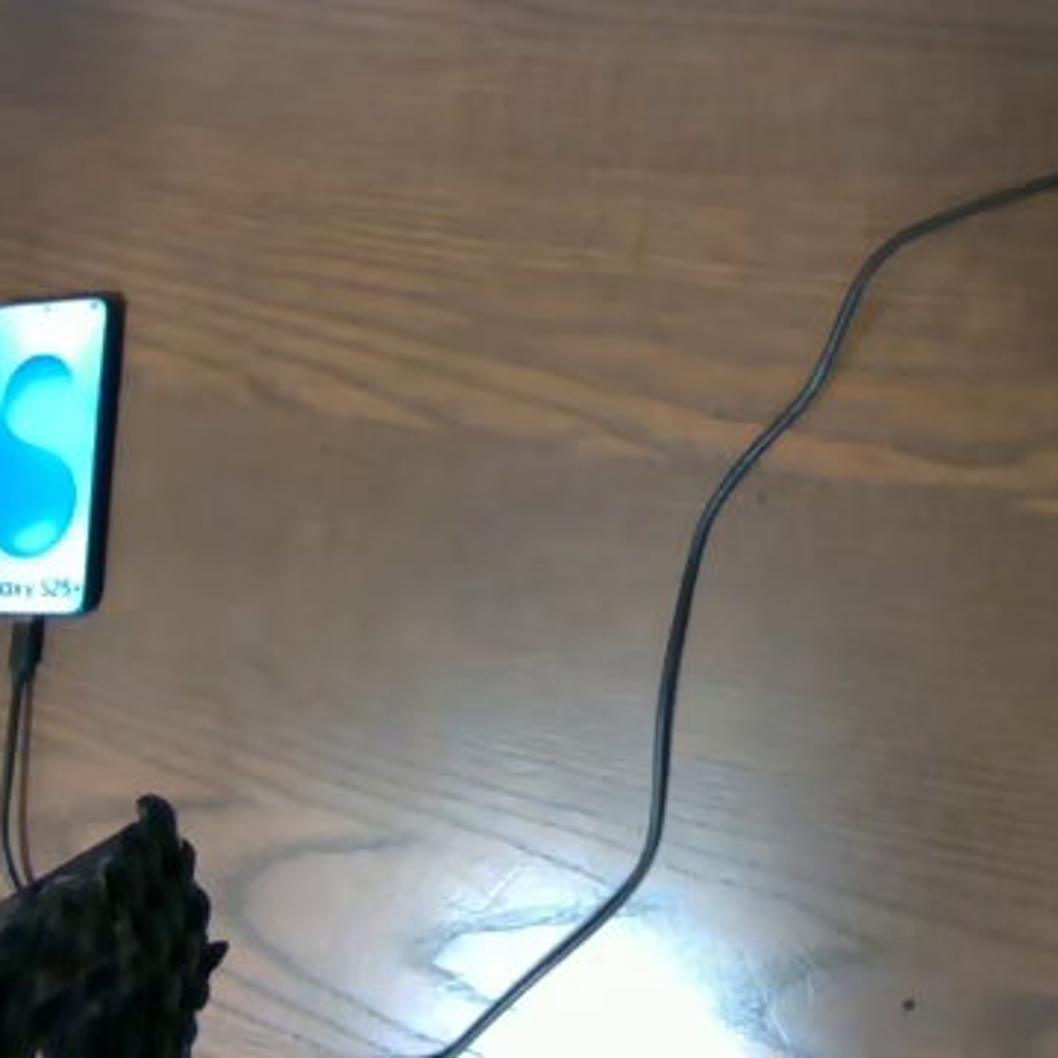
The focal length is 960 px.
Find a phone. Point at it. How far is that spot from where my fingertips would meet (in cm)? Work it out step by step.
Where the fingertips would meet: at (638, 875), depth ≈ 9.5 cm
Phone: at (51, 342), depth ≈ 46.7 cm
Ahead = object depth - fingertip depth = 46.7 - 9.5 = 37.2 cm
Right of the fingertips ≈ -29.0 cm
Down from the fingertips ≈ -12.5 cm
Distance = √(ahead² + right² + down²) = √(37.2² + (-29.0)² + (-12.5)²) = 48.8 cm
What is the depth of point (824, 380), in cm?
39.7
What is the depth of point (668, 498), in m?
0.40
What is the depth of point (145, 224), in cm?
47.5
